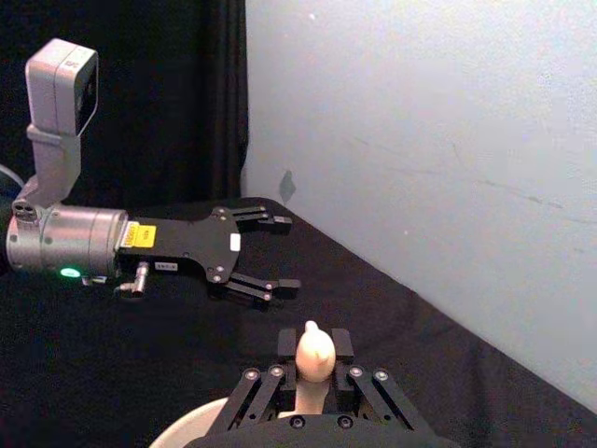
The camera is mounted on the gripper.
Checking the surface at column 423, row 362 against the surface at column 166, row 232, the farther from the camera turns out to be the surface at column 423, row 362.
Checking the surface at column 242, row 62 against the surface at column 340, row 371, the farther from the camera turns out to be the surface at column 242, row 62.
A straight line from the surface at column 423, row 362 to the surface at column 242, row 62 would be 29.7 inches long.
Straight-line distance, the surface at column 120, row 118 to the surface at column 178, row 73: 6.4 inches.
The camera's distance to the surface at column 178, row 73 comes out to 32.6 inches.
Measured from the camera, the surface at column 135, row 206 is 34.6 inches away.
